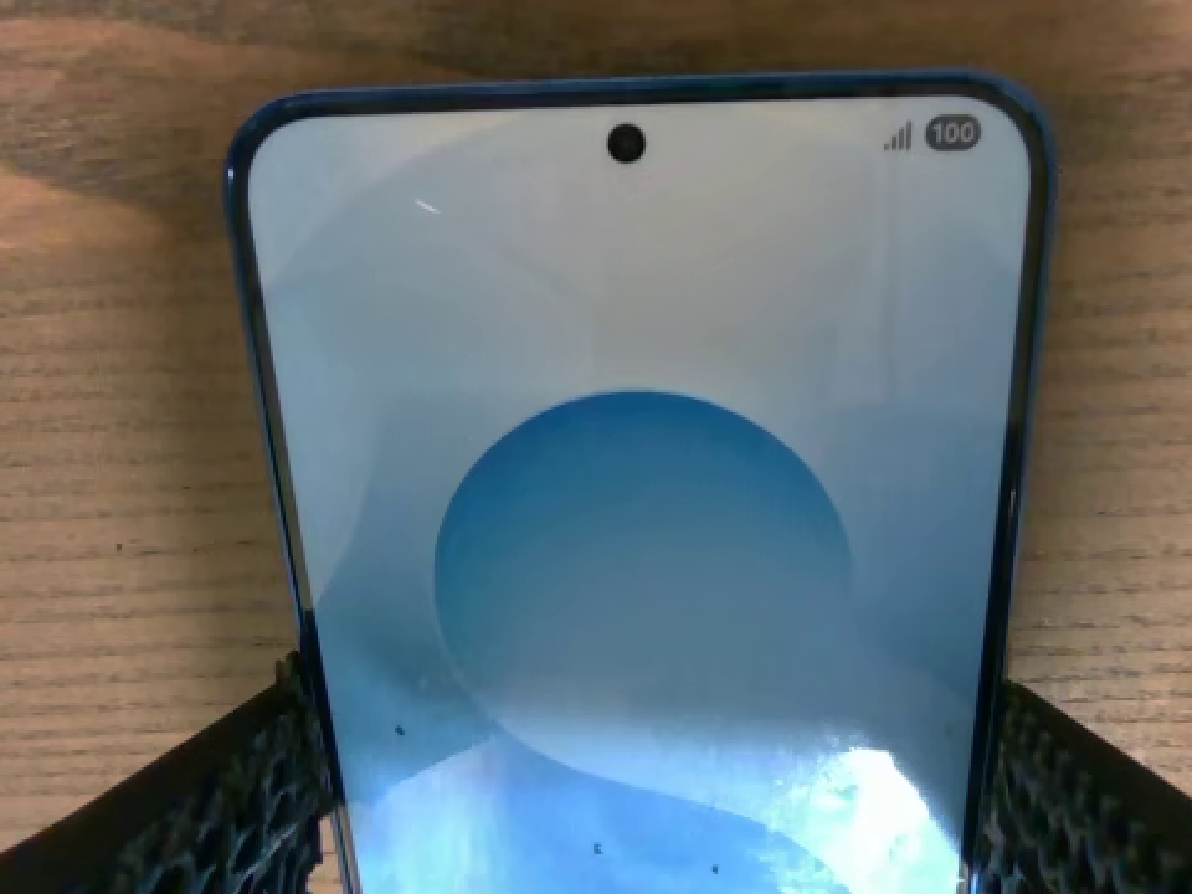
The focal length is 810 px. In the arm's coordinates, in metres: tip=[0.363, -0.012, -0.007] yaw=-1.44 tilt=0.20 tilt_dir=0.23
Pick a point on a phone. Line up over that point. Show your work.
Phone: at (641, 301)
Spot straight below the gripper: (650, 733)
Gap right in the picture ~ -0.001 m
Gap up in the picture ~ 0.051 m
Picture right, in the arm's axes = (cos(yaw), sin(yaw)) = (cos(-1.44), sin(-1.44)) = (0.130, -0.991)
Picture up, in the arm's axes = (-sin(yaw), cos(yaw)) = (0.991, 0.130)
Move = gap right * picture right + gap up * picture up = -0.001 * (0.130, -0.991) + 0.051 * (0.991, 0.130) = (0.050, 0.008) m
Goal = tip + move = (0.363, -0.012) + (0.050, 0.008) = (0.413, -0.004) m
Length of the move = sqrt(0.050**2 + 0.008**2) = 0.051 m
Already lined up (within 0.02 m)? 0.051 >= 0.02, so no
